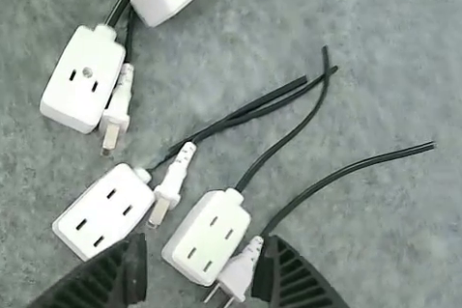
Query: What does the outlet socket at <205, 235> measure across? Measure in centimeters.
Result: 3.2 cm
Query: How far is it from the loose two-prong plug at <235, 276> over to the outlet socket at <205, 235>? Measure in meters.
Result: 0.033 m
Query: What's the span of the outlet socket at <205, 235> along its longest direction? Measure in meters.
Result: 0.056 m
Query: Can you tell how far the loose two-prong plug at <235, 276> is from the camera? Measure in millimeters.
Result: 246 mm
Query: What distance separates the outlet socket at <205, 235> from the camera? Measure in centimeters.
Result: 23.4 cm
